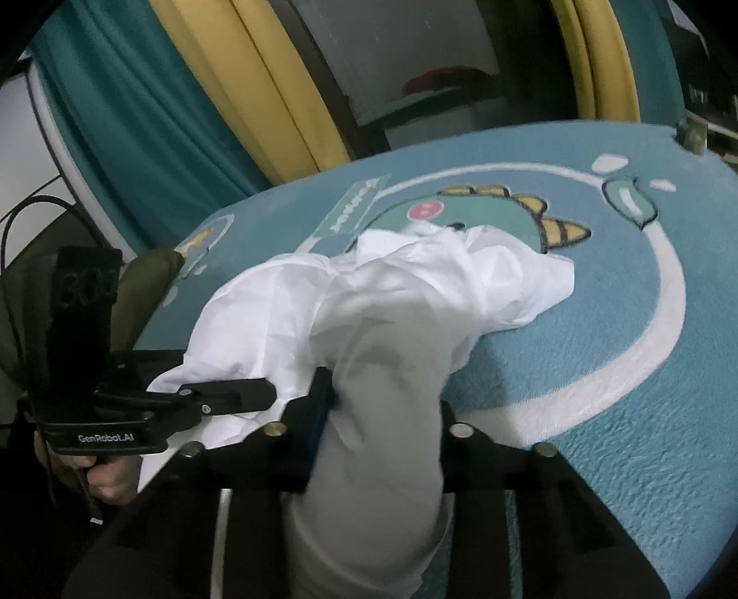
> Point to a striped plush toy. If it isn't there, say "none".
none
> Where in the image can you see a printed green dinosaur? If it isn't there, say "none".
(x=503, y=217)
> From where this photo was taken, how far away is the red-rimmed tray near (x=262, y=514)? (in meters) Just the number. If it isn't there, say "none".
none
> Let me know the depth of the spot at pixel (x=175, y=201). (in meters) Just the number.
0.68
